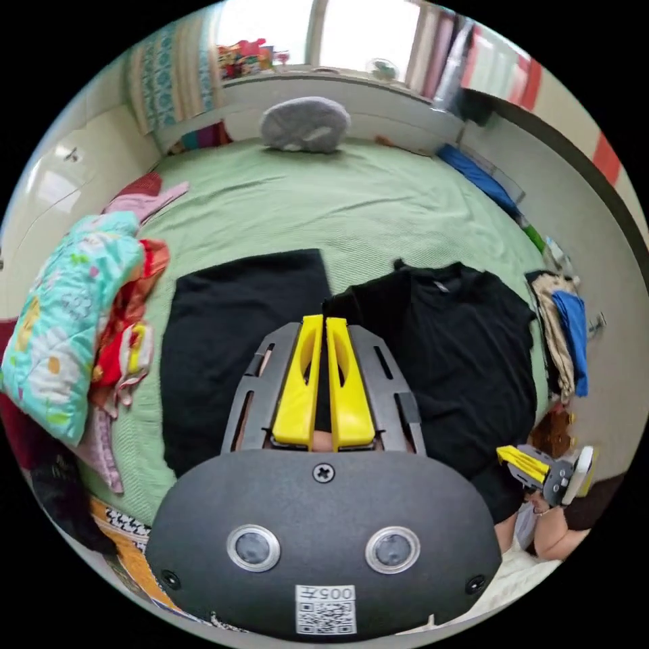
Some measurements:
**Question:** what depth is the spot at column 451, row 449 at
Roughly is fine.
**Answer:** 0.26 meters

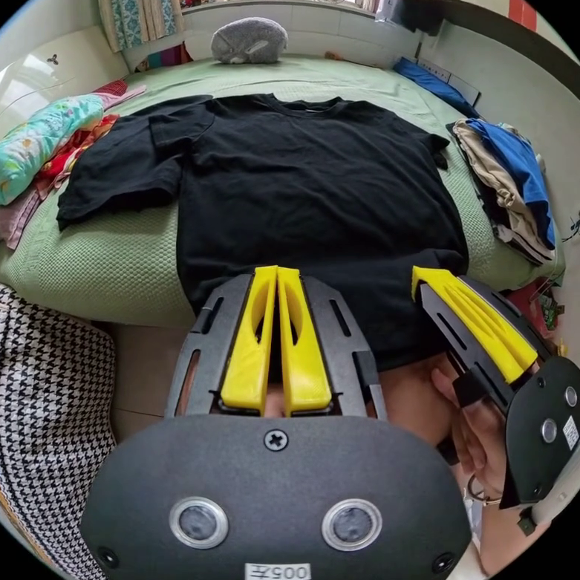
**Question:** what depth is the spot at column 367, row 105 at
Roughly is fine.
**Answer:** 0.40 meters

